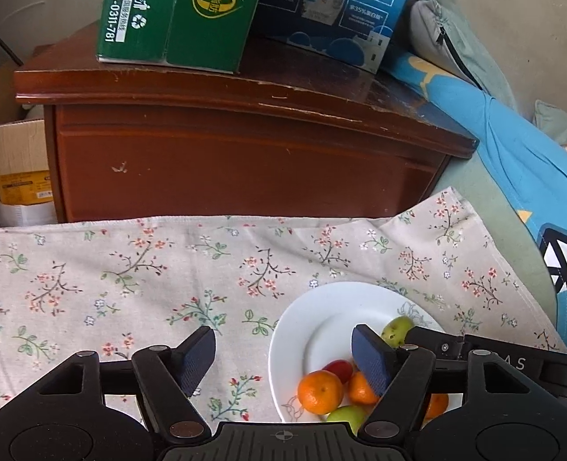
Given point x=397, y=194 and point x=100, y=240, return the one closer to the camera. Answer: point x=100, y=240
Which has more distance from the camera: point x=107, y=2 or point x=178, y=265? Answer: point x=178, y=265
Give me the depth of point x=140, y=256. A rough figure will do. Answer: 29cm
Tell me if point x=402, y=115 is farther away than point x=136, y=297. Write 1 for yes and 0 for no. Answer: 1
How far is point x=402, y=115 to point x=100, y=240? A rough figure will do. Answer: 32cm
